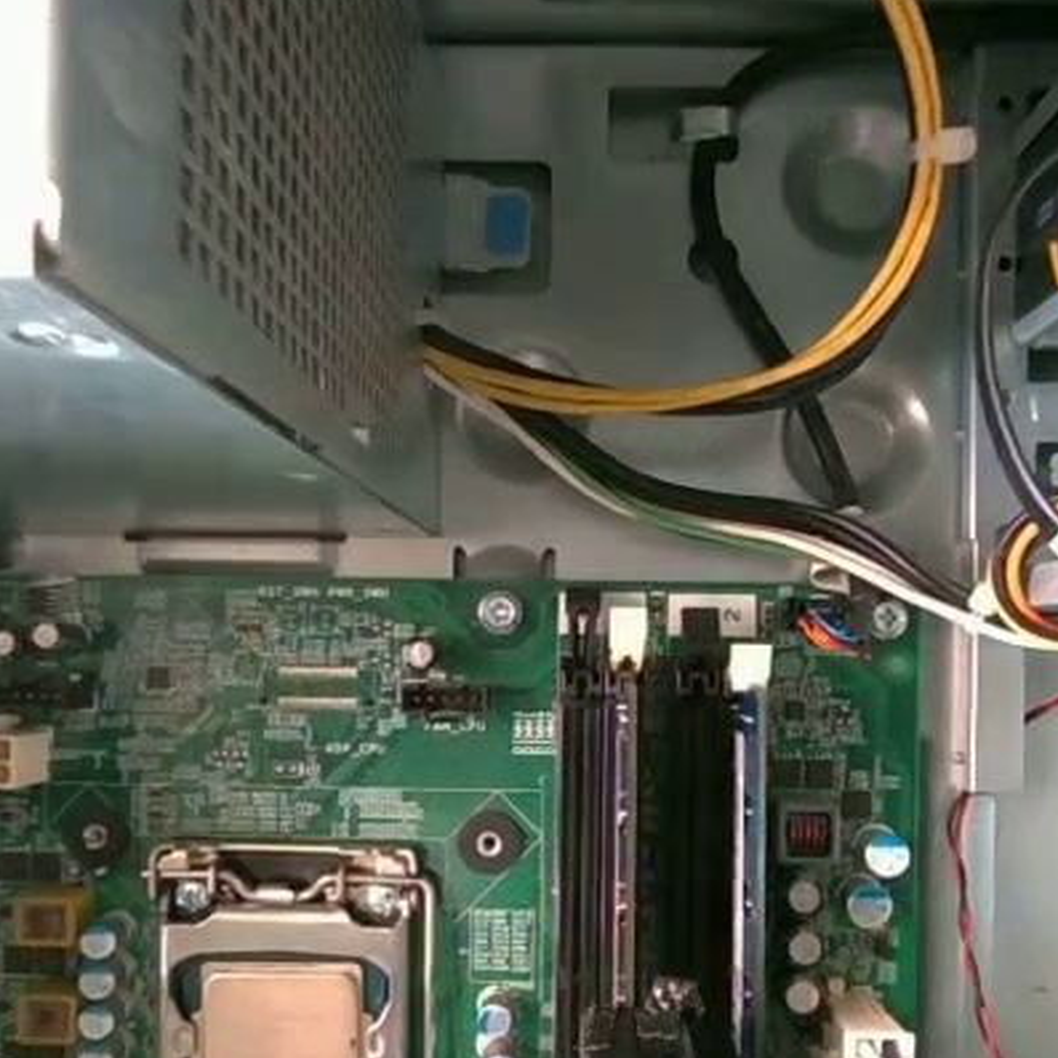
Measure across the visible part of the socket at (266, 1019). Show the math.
True size ≈ 5.0 cm
Opposite edges: (158, 1017), (430, 1023)
Size in the image = √((430 − 158)² + (1023 − 1017)²) = 272 px
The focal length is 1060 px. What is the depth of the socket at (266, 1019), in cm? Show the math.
Depth = focal length × true size / size in the image = 1060 × 5.0 / 272 = 19.5 cm
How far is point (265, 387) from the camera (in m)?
0.098
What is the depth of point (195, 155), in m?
0.079
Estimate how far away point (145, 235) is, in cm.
7.0
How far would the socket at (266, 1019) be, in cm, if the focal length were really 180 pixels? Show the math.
Depth = focal length × true size / size in the image = 180 × 5.0 / 272 = 3.3 cm
